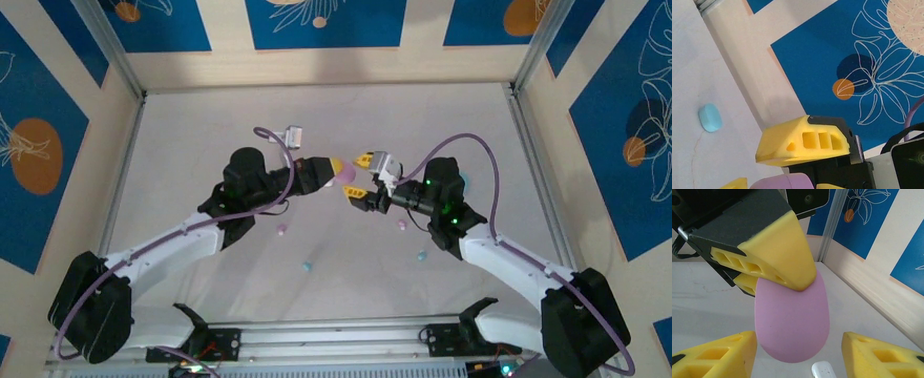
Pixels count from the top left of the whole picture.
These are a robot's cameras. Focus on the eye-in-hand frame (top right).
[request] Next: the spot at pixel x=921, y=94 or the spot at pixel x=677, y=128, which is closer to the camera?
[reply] The spot at pixel x=677, y=128.
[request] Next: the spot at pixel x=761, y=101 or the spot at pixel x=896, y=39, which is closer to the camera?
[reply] The spot at pixel x=896, y=39.
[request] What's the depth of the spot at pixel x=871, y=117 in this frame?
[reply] Roughly 0.660 m.
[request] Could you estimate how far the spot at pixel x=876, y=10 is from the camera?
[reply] Roughly 0.644 m.
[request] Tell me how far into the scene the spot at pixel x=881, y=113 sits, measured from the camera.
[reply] Roughly 0.653 m.
